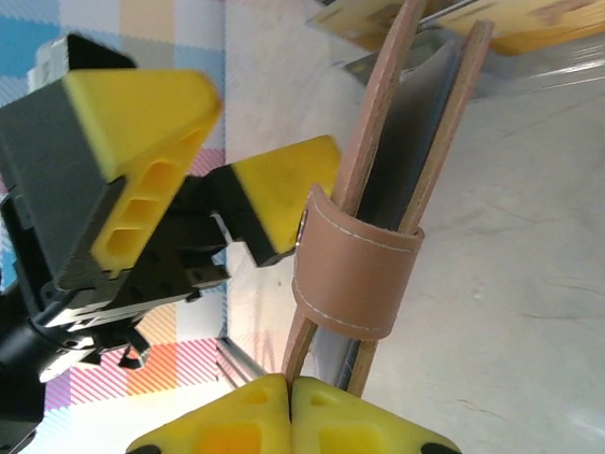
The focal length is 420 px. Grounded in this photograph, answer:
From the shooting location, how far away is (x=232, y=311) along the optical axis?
2.243ft

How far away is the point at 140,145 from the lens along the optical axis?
0.350 ft

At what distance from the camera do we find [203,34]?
0.739 metres

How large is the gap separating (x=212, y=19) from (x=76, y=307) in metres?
0.737

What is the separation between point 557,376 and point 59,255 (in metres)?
0.229

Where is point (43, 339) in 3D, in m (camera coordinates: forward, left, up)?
(0.199, 0.127, -0.055)

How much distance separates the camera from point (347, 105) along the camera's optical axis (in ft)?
1.245

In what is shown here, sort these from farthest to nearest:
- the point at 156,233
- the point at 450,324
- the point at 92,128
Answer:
the point at 450,324 > the point at 156,233 > the point at 92,128

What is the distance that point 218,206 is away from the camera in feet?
0.782

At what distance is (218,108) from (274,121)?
1.369 ft

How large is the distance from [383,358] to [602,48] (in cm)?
24.3

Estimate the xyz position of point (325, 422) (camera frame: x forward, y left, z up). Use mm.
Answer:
(70, -4, -33)

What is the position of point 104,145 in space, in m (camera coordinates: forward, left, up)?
(0.105, 0.050, 0.021)

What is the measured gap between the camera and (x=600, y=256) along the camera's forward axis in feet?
0.644

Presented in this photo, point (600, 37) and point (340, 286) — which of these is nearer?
point (340, 286)

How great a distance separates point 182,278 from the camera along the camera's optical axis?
18.5cm

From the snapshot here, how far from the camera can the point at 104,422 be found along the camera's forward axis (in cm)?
68.8

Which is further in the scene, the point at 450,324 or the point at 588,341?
the point at 450,324

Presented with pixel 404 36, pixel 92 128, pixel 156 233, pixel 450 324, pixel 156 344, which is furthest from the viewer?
pixel 156 344

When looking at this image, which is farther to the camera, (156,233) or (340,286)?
(156,233)

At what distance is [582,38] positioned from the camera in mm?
202

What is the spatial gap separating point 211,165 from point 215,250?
0.541 m

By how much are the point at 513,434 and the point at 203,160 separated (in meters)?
0.627
